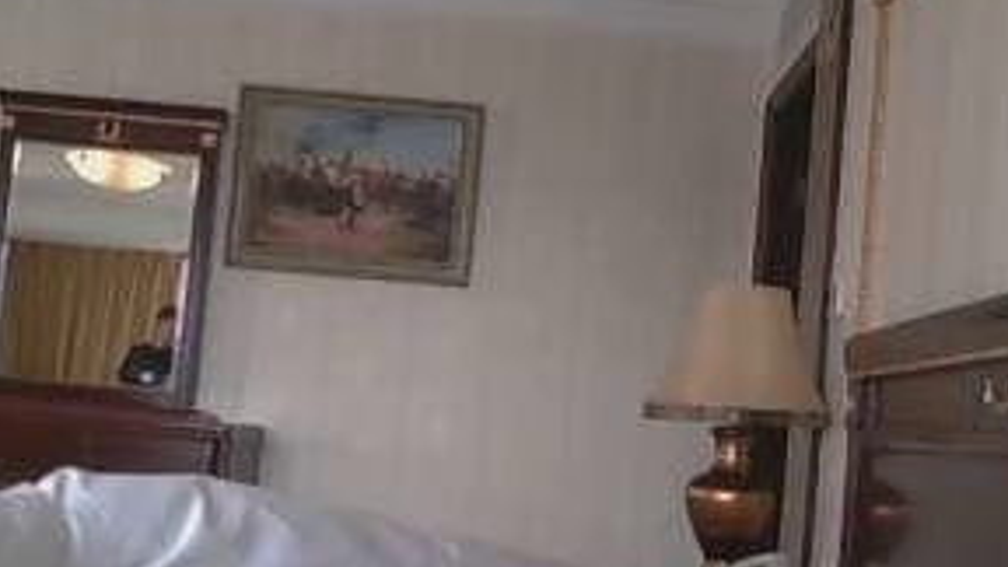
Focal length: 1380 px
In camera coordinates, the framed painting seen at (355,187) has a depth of 14ft.
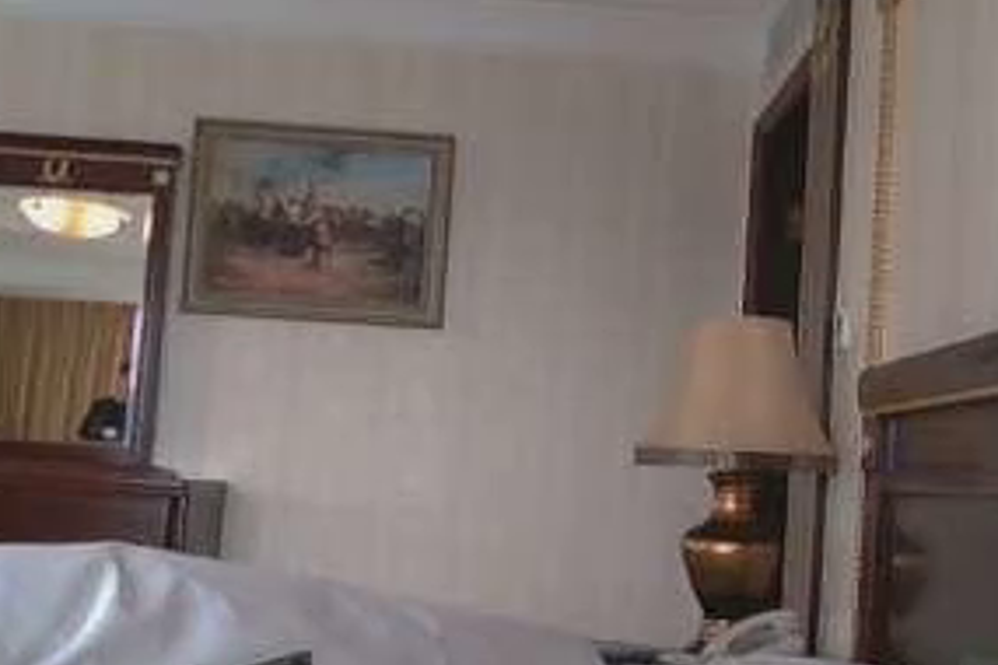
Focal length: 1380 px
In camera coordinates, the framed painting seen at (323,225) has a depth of 14ft.
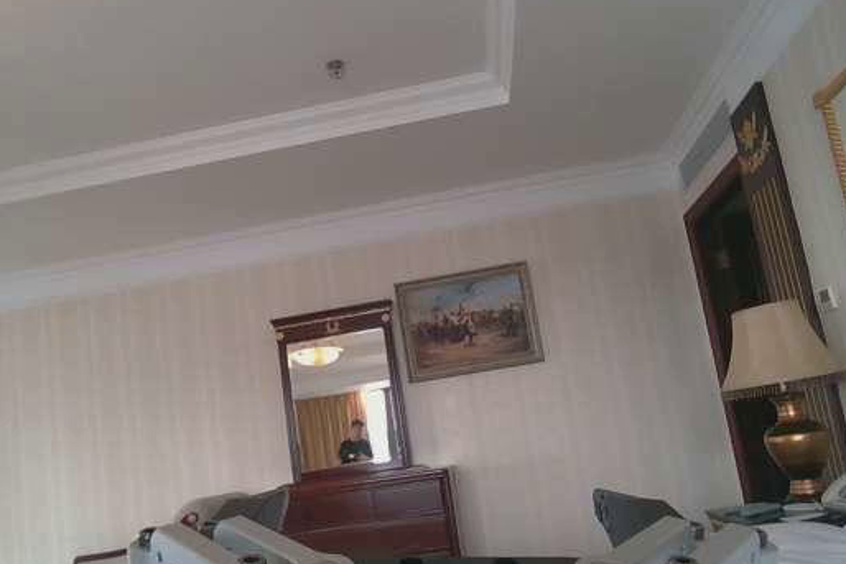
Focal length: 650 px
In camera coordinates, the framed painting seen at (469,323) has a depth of 12ft.
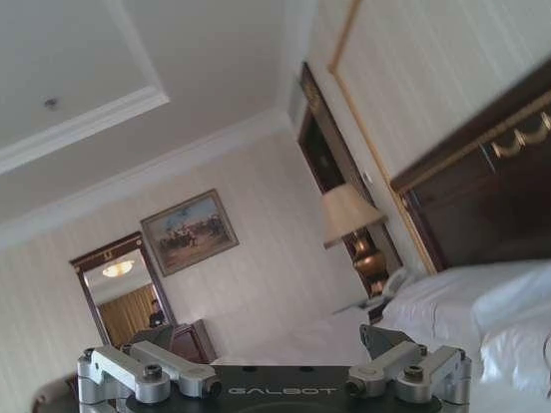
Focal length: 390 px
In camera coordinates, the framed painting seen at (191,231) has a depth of 12ft.
